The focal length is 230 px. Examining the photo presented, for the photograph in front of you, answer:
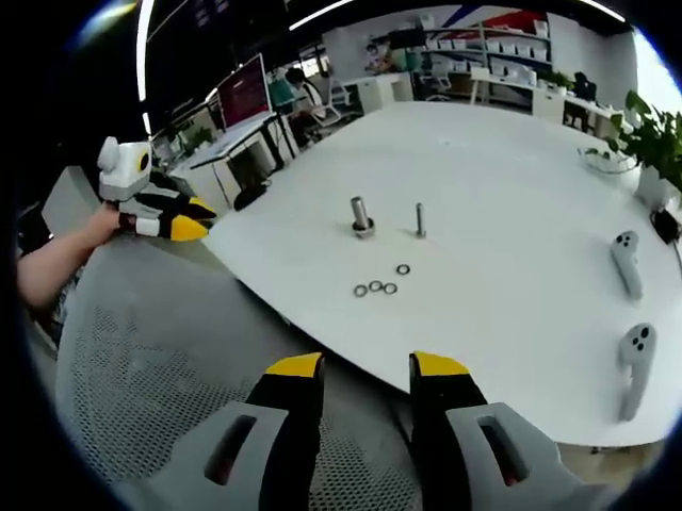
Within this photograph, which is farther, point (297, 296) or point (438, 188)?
point (438, 188)

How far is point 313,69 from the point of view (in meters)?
3.982

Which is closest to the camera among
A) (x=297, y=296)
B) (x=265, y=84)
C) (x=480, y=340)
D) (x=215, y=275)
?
(x=480, y=340)

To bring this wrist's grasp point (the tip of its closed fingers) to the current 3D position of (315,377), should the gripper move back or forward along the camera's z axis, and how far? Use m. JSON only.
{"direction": "back", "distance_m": 0.044}

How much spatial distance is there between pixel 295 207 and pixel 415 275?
1.058 feet

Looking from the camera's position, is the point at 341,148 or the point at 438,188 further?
the point at 341,148

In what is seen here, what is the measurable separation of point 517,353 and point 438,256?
0.173m

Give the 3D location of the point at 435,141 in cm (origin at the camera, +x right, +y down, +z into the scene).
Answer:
(22.6, -33.5, 56.8)

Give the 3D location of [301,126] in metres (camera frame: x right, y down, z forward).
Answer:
(-0.688, -1.592, 2.372)

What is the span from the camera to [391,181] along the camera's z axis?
0.463 m

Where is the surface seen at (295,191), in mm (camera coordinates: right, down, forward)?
(-157, -167, 546)

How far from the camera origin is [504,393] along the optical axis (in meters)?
0.166

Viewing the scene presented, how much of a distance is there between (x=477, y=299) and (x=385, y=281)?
125mm

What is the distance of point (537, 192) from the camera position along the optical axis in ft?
1.109

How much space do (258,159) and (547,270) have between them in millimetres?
2573

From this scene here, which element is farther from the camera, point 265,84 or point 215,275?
point 265,84

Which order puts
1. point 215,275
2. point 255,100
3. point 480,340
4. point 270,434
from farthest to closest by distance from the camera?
point 255,100, point 215,275, point 480,340, point 270,434

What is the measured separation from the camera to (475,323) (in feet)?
0.752

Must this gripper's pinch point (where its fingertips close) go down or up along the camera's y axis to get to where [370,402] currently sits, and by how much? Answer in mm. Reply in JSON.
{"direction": "down", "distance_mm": 98}

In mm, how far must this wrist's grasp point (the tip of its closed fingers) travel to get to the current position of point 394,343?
126

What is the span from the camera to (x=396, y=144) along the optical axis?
1.978 feet

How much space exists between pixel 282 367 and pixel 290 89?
7.288ft

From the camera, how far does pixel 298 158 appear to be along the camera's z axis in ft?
2.385

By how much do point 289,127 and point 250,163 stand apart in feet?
2.044

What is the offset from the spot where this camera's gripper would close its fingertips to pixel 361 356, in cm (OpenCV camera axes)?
(-0.6, 5.8, 11.3)

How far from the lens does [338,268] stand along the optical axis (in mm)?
338

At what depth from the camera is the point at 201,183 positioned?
1782 mm
